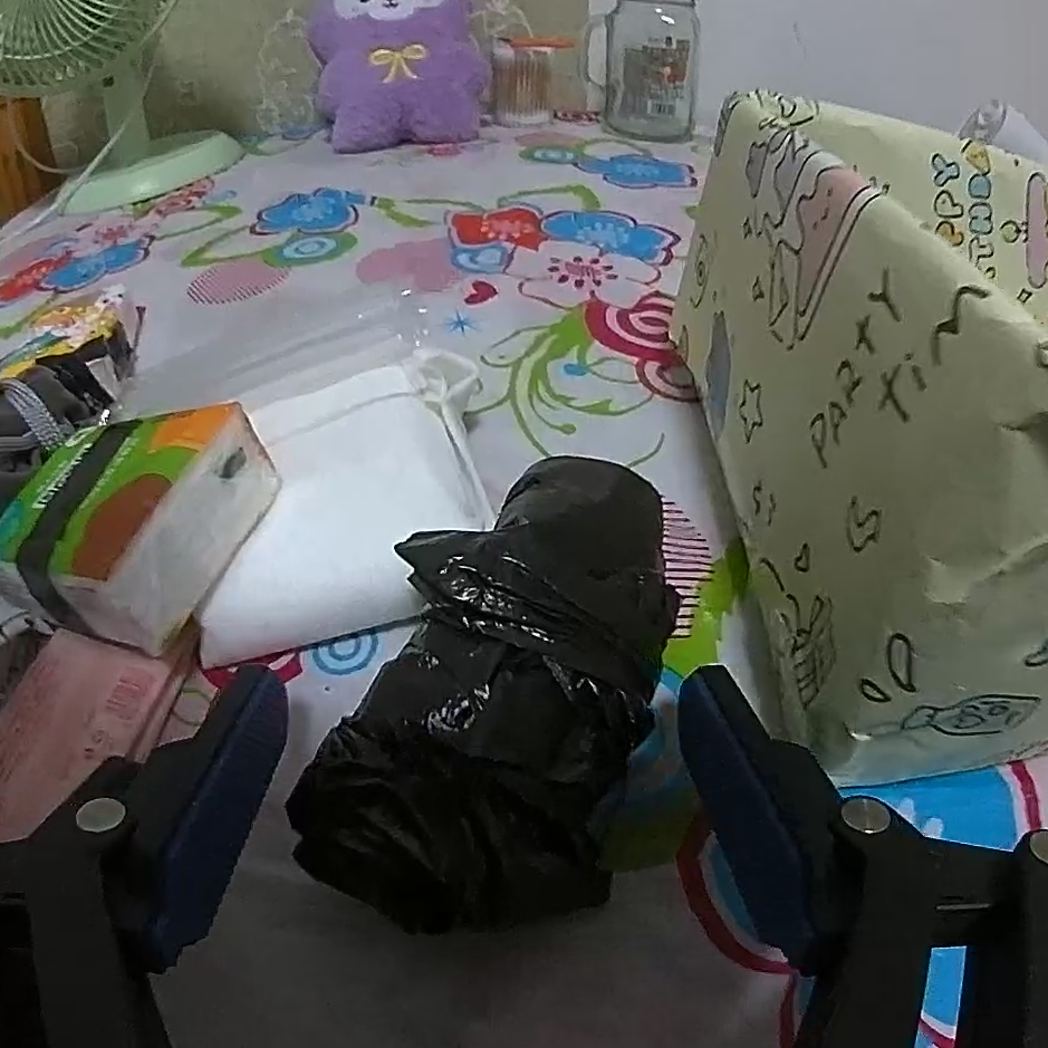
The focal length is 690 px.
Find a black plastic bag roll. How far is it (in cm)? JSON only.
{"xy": [452, 805], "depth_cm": 9.4}
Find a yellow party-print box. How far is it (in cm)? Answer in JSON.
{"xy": [1047, 487], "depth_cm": 5.8}
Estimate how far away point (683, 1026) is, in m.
0.09
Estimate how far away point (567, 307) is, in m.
0.27
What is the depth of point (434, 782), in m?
0.10
